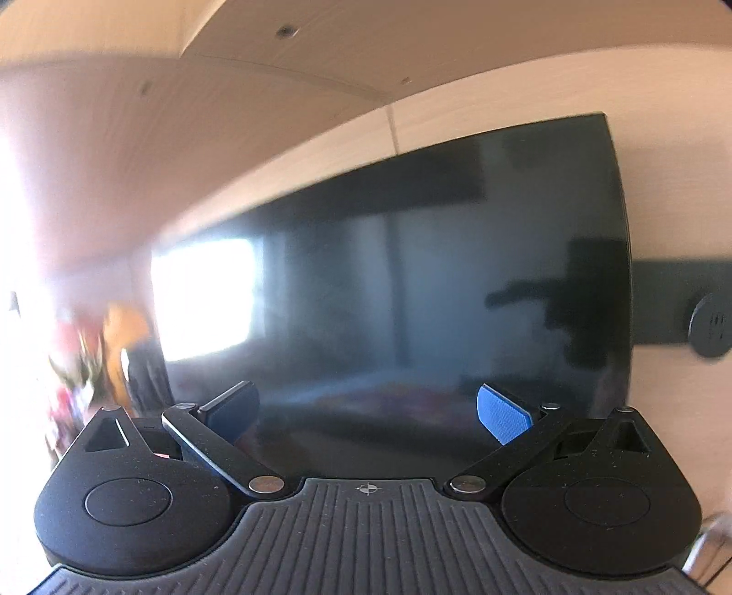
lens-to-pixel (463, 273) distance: 24.8 centimetres.
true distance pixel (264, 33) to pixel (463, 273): 22.3 centimetres.
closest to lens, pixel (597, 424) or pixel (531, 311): Pixel (597, 424).
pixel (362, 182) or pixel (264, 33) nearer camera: Pixel (264, 33).
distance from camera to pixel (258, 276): 37.1 centimetres.
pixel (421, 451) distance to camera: 29.6 centimetres.
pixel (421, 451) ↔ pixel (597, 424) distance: 23.9 centimetres.
